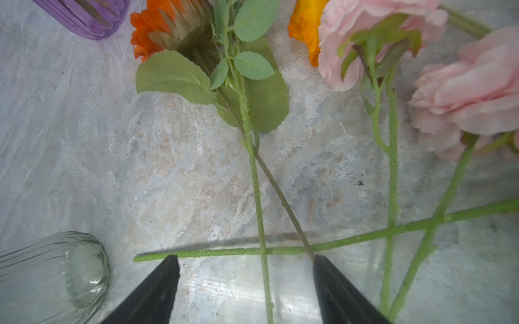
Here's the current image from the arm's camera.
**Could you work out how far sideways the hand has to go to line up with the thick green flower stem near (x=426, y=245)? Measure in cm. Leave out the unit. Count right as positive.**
12.9

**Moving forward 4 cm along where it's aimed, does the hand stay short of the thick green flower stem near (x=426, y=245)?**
no

